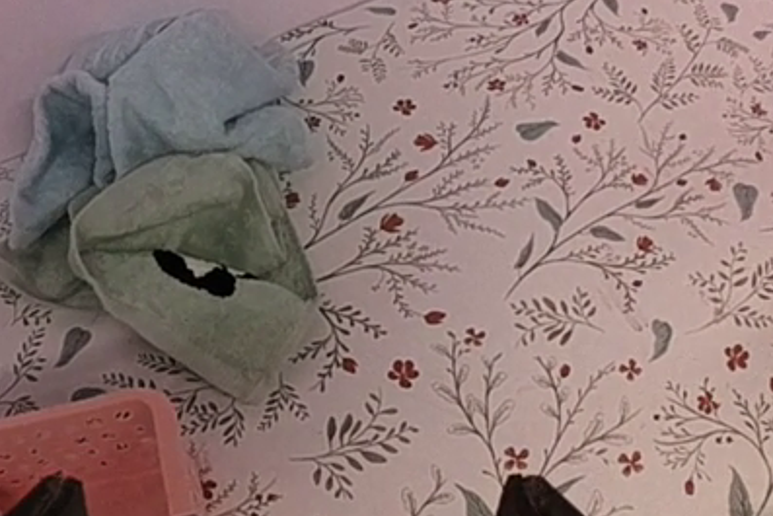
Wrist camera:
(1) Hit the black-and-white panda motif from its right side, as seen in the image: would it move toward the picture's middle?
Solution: no
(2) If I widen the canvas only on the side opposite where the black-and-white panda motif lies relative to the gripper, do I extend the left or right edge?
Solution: right
